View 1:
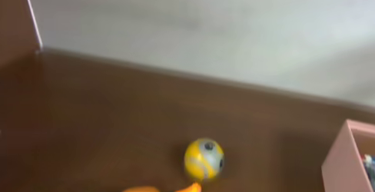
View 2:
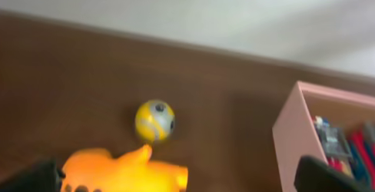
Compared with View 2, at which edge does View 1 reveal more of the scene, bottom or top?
top
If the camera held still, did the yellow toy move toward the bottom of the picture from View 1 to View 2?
no
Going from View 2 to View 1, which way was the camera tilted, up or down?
up
